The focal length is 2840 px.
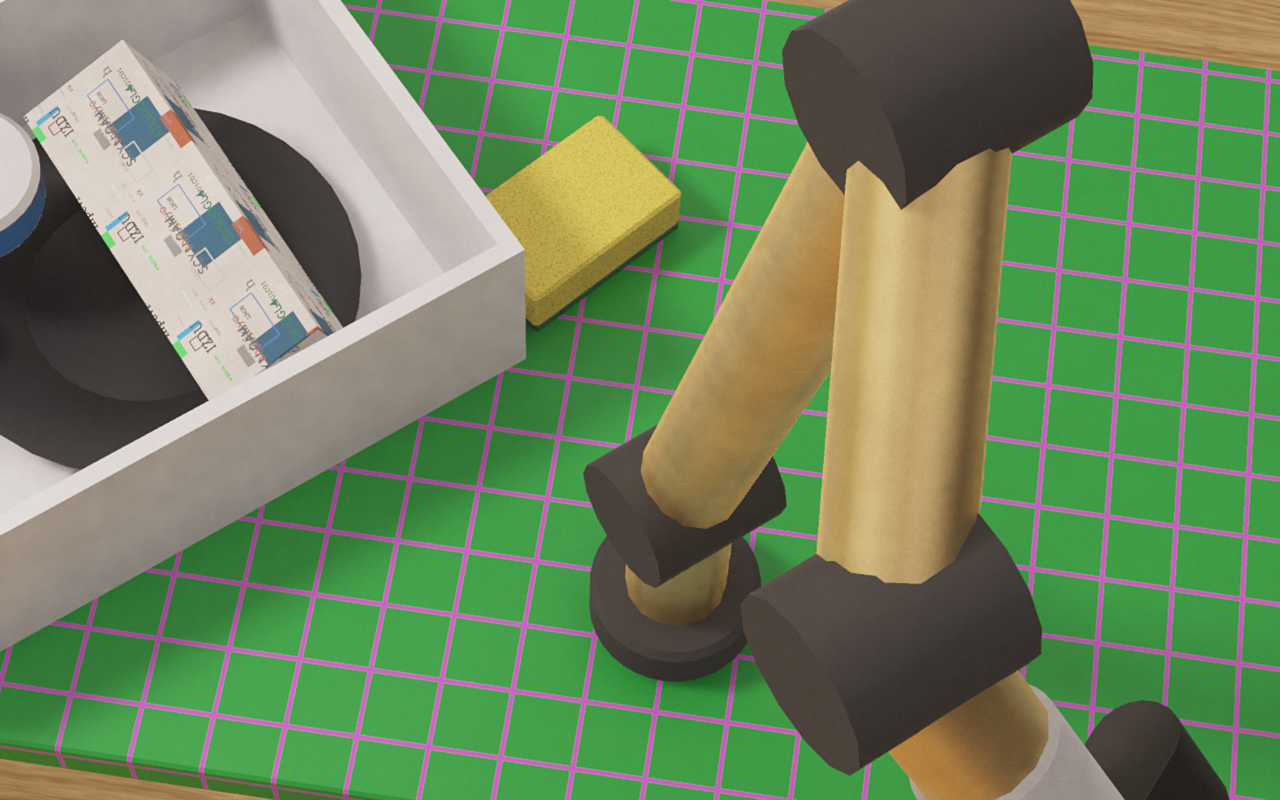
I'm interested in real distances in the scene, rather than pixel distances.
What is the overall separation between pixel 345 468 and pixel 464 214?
0.160 meters

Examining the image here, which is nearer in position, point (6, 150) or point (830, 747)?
point (830, 747)

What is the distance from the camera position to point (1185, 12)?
2850 mm

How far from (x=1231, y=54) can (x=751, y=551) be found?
1469 millimetres

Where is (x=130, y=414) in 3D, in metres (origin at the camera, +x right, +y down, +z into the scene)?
(-0.283, 0.008, 1.576)

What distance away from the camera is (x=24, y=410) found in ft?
5.151

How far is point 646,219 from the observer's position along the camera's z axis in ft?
5.297

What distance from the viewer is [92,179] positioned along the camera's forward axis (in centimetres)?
154.3

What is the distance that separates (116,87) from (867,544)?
0.748 meters

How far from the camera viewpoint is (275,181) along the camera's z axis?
1645 millimetres

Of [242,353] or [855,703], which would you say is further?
[242,353]

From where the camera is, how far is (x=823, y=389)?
1608mm

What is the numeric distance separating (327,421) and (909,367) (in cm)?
65.9

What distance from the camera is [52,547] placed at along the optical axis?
1.461 meters

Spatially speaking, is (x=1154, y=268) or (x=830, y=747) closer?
(x=830, y=747)

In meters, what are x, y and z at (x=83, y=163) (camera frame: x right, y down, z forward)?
(-0.303, -0.129, 1.547)

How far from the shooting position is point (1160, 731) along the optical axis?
106.0 centimetres
